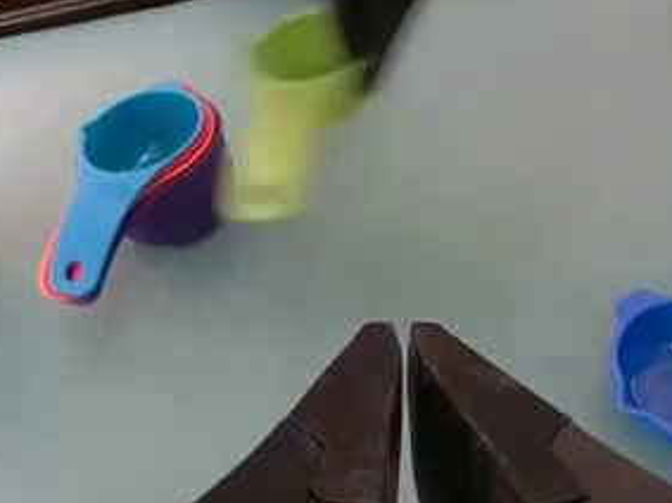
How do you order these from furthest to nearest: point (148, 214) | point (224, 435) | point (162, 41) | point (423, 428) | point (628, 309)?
point (162, 41), point (148, 214), point (224, 435), point (628, 309), point (423, 428)

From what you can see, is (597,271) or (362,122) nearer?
(597,271)

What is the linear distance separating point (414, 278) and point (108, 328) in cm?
16.7

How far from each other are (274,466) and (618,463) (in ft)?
0.097

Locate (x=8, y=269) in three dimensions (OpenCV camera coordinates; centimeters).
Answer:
(-19.7, 1.1, 46.0)

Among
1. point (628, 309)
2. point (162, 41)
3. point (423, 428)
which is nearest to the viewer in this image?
point (423, 428)

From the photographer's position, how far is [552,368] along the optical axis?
0.351 meters

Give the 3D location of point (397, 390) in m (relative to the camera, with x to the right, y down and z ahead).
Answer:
(0.007, 0.015, 0.083)

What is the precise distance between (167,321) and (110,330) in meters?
0.032

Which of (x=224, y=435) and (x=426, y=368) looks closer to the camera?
(x=426, y=368)

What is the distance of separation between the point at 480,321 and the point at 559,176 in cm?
10.6

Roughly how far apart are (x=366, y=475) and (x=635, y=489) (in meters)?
0.021

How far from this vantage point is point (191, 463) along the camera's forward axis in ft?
1.165

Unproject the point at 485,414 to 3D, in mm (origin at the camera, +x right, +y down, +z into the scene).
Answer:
(15, 16, 77)

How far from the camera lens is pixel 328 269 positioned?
1.356 ft

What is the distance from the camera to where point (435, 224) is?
1.375ft

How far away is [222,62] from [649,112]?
0.294 metres

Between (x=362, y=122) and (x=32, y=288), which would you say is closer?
(x=32, y=288)

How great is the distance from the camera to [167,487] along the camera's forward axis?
1.145 ft

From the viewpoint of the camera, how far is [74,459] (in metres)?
0.367

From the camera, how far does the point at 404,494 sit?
0.320 meters

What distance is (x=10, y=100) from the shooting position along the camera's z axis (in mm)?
576

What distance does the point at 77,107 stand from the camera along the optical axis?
21.86 inches
